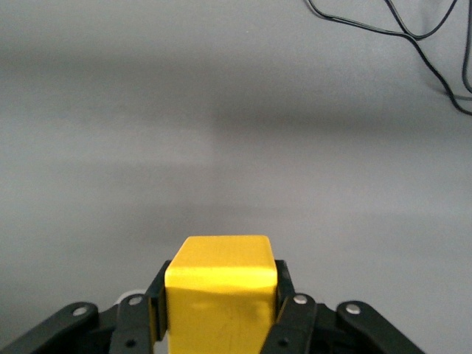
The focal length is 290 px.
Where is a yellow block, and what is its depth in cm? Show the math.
Location: (220, 276)
Opposite edges: (167, 294), (275, 294)
Size in the image = 275 - 167 = 108 px
Actual size: about 4.8 cm
Depth = focal length * actual size / size in the image = 290 * 4.8 / 108 = 12.9 cm
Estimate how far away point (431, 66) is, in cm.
35.7
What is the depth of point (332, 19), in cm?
35.8
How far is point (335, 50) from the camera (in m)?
0.364
